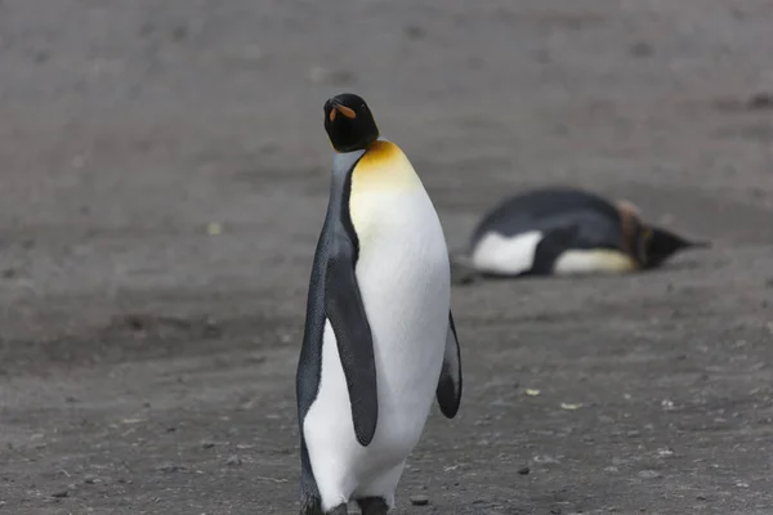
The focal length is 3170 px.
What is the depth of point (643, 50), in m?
27.391
